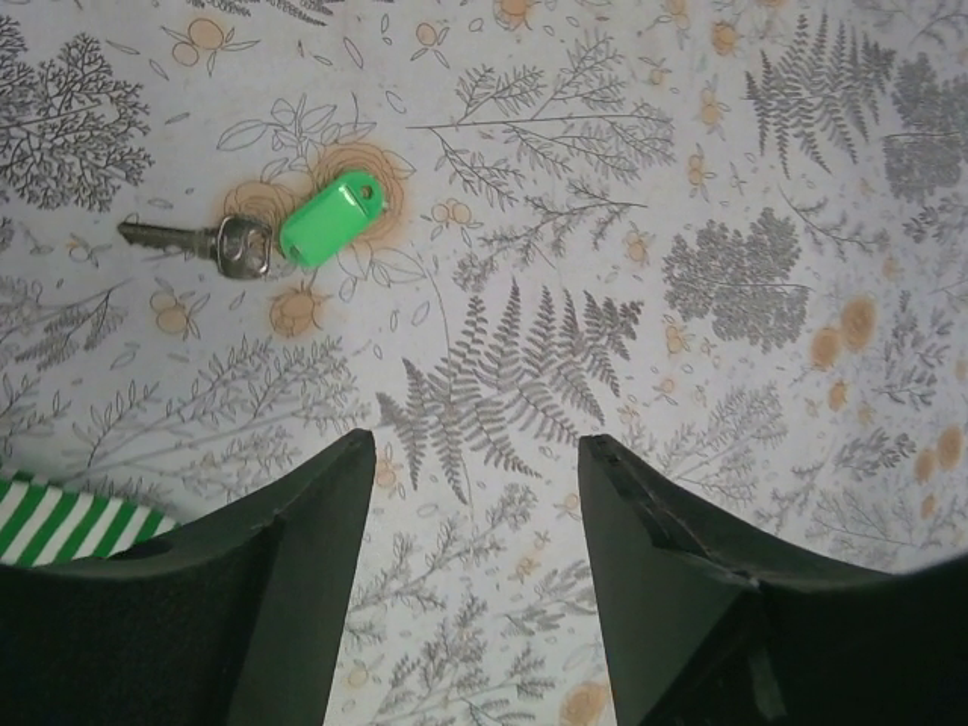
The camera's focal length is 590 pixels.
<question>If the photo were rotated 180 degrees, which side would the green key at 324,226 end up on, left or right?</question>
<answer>right</answer>
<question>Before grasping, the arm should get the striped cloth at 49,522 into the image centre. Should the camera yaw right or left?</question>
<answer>left</answer>
